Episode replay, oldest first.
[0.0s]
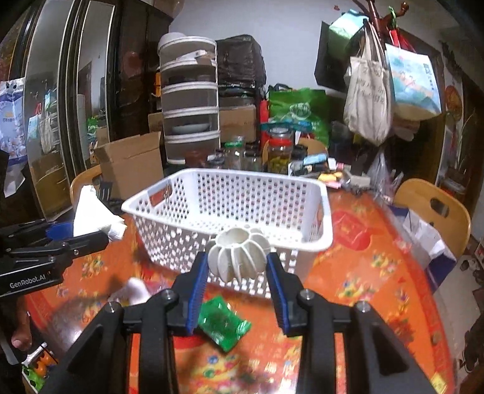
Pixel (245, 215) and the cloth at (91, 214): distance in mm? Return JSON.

{"answer_mm": 315}

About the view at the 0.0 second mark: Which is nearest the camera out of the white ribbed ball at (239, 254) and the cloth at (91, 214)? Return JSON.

{"answer": "white ribbed ball"}

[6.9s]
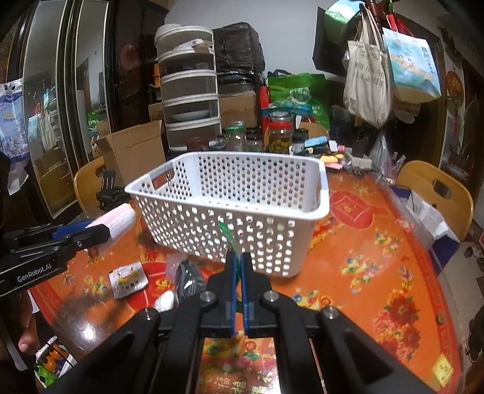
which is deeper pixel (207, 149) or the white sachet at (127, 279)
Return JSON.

{"answer": "pixel (207, 149)"}

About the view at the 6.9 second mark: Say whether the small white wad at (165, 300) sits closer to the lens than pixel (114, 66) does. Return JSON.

{"answer": true}

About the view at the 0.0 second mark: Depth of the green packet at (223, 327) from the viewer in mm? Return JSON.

{"answer_mm": 188}

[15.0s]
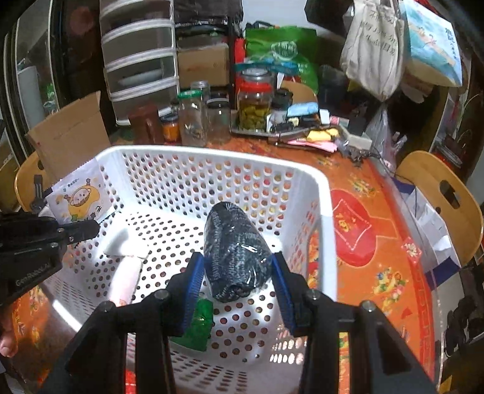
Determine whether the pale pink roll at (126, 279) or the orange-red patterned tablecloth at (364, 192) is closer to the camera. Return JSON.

{"answer": "pale pink roll"}

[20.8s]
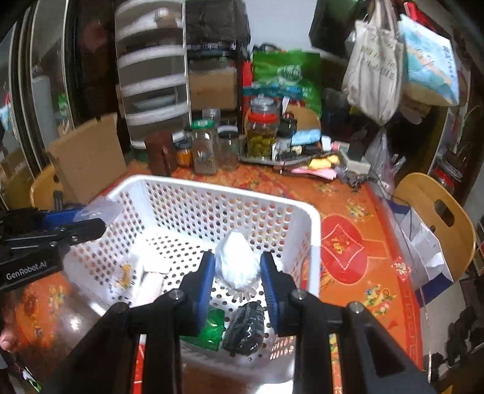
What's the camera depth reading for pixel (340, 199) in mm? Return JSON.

{"answer_mm": 454}

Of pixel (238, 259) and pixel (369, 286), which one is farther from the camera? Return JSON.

{"answer": "pixel (369, 286)"}

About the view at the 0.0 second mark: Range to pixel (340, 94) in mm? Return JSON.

{"answer_mm": 1142}

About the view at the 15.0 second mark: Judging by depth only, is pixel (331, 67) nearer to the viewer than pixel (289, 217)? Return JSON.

{"answer": false}

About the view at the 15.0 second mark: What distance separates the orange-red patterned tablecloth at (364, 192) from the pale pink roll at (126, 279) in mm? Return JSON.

{"answer_mm": 460}

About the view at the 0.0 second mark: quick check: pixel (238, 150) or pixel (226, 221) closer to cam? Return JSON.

{"answer": "pixel (226, 221)"}

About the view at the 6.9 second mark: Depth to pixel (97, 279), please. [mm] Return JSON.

{"answer_mm": 255}

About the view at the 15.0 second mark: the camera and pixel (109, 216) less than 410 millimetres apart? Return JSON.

{"answer": true}

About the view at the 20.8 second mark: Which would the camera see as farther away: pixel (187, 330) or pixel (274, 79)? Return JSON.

{"answer": "pixel (274, 79)"}

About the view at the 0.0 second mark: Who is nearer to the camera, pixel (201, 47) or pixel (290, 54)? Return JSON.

{"answer": "pixel (201, 47)"}

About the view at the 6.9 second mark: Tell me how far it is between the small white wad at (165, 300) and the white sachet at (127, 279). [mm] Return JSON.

{"answer_mm": 99}

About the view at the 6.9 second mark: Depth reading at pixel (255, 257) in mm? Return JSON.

{"answer_mm": 244}

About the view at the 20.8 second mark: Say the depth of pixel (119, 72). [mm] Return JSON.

{"answer_mm": 432}

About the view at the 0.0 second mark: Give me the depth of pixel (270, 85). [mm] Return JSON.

{"answer_mm": 1287}

